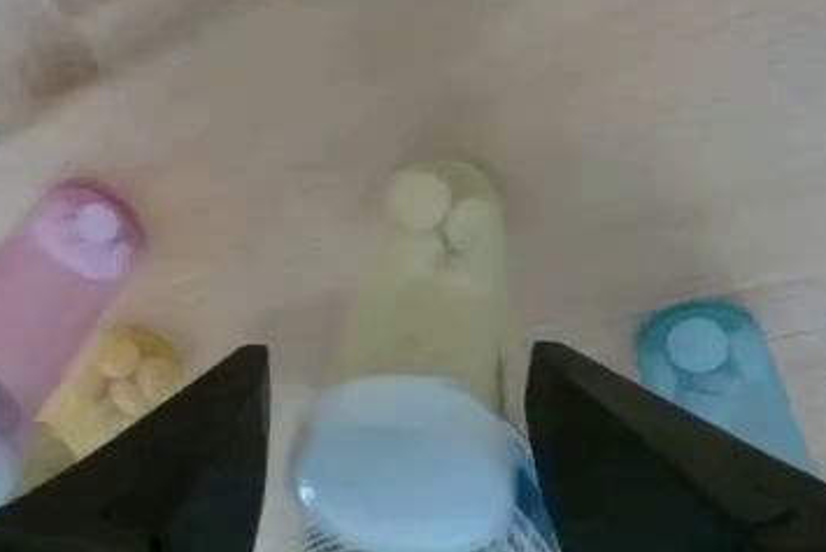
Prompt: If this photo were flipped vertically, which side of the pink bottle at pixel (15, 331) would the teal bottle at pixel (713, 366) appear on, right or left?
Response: right

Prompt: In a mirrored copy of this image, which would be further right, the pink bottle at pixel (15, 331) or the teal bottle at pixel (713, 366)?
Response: the pink bottle

